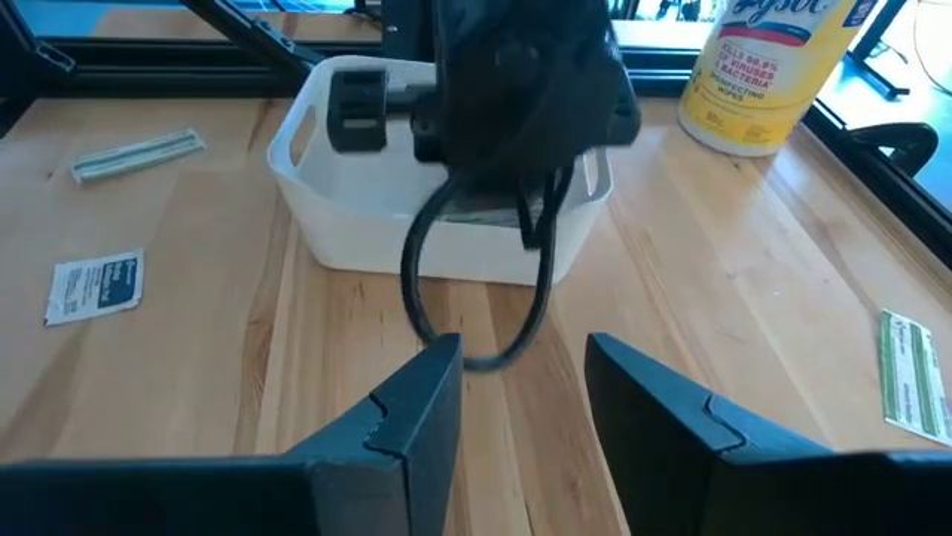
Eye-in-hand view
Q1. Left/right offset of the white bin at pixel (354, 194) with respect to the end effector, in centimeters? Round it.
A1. 11 cm to the left

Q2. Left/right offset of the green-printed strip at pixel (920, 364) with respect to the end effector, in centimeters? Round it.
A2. 27 cm to the right

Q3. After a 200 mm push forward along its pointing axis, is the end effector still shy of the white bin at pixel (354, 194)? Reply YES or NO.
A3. YES

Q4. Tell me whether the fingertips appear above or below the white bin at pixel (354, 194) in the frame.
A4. below

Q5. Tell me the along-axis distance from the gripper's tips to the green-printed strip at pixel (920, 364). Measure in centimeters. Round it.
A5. approx. 17 cm

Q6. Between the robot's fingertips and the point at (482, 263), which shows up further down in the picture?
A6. the robot's fingertips

